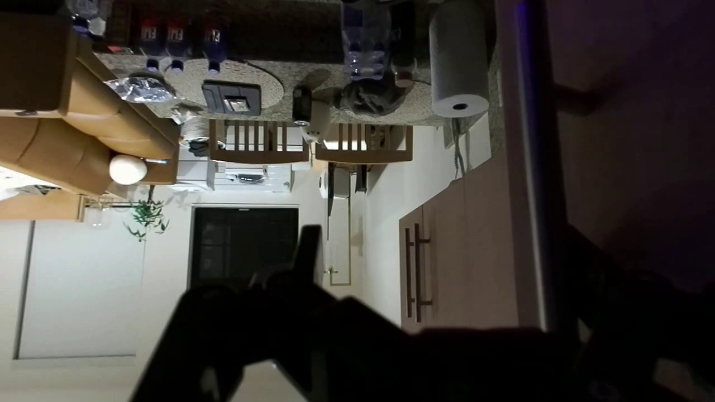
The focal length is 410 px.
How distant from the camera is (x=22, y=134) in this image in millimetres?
2924

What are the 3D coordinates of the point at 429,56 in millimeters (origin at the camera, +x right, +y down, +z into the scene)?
(207, -435, 1225)

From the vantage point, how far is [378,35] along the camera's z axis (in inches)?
41.52

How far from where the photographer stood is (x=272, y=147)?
78.81 inches

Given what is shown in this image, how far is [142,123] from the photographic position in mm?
3476

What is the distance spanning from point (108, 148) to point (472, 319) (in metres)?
4.272

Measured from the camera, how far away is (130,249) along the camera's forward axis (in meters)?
4.731

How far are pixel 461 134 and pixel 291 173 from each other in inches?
148.83

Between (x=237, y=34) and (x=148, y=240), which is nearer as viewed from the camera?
(x=237, y=34)

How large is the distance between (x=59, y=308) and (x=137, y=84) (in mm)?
4422

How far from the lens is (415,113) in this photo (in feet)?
5.272

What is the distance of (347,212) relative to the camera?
15.788 ft

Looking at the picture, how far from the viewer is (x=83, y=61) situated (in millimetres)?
2582

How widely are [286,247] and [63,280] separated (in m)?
2.485

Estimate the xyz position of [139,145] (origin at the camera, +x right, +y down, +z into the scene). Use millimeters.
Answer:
(-2028, -521, 3773)

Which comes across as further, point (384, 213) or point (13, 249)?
point (13, 249)

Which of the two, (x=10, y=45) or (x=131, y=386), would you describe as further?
(x=131, y=386)

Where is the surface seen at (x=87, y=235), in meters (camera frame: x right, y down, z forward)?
(-3.134, 0.385, 4.708)

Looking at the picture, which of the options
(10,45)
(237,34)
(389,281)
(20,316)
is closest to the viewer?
(237,34)

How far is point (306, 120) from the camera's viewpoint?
139.1cm

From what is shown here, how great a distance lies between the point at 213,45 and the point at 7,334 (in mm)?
5051

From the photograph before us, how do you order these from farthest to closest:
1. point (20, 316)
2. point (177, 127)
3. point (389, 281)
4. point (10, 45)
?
point (20, 316) > point (177, 127) > point (389, 281) > point (10, 45)

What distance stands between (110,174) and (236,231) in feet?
4.839
